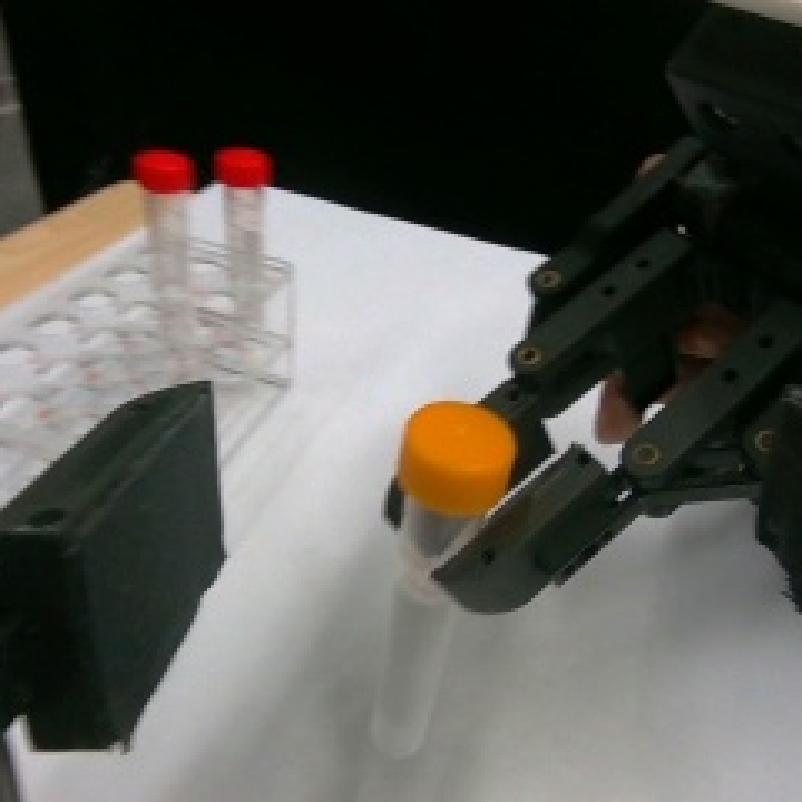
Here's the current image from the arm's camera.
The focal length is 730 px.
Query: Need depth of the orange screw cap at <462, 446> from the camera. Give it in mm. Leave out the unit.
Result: 133
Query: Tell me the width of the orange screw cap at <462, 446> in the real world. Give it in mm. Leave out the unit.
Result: 20
